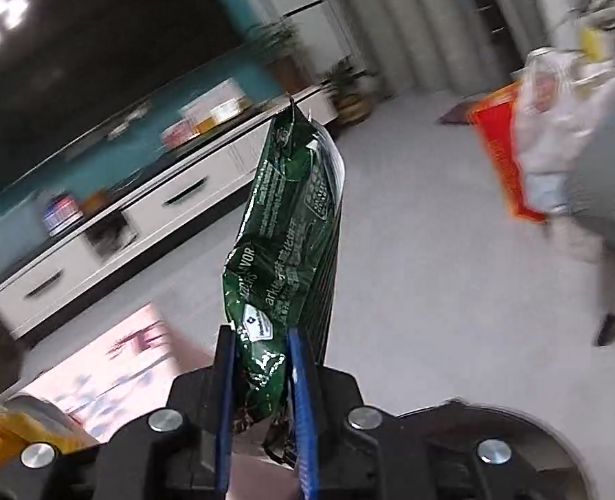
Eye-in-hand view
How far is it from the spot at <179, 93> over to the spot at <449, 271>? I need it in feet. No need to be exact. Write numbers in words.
Six feet
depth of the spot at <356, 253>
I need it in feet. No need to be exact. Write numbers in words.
Four feet
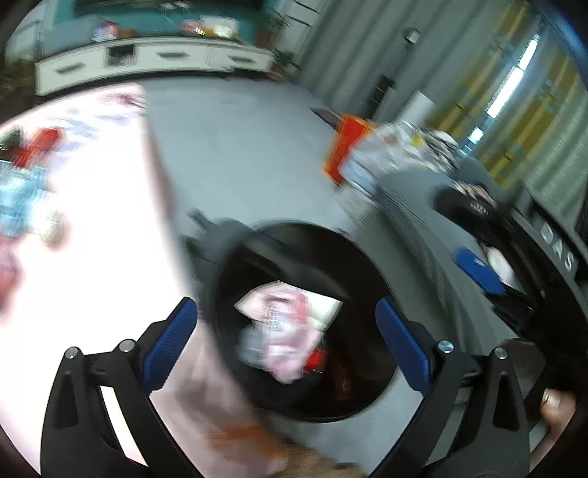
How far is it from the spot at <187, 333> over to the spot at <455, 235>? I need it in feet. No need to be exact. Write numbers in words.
Two feet
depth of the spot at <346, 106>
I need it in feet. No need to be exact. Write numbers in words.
Six feet
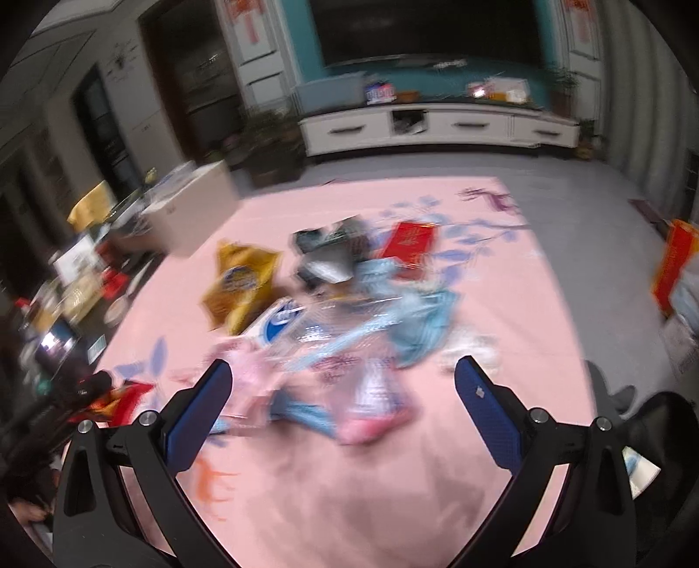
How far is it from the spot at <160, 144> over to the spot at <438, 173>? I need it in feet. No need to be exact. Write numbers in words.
Nine feet
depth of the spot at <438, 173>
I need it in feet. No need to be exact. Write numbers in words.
Five feet
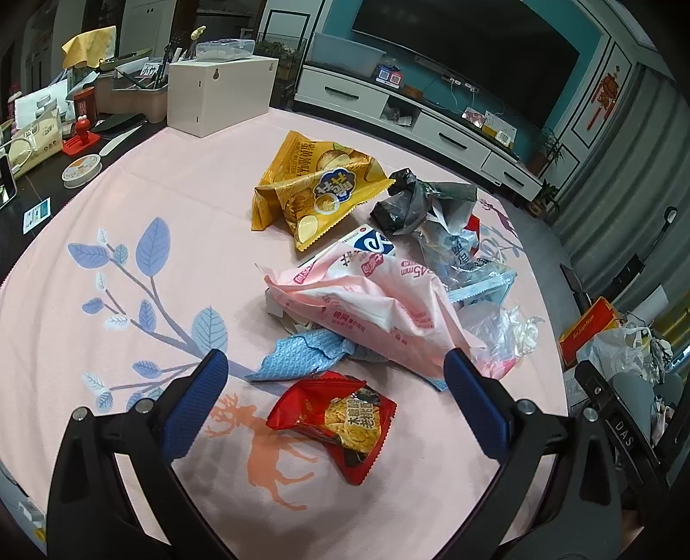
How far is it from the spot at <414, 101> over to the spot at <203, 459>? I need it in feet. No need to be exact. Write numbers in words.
Six feet
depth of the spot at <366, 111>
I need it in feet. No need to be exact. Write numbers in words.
Five feet
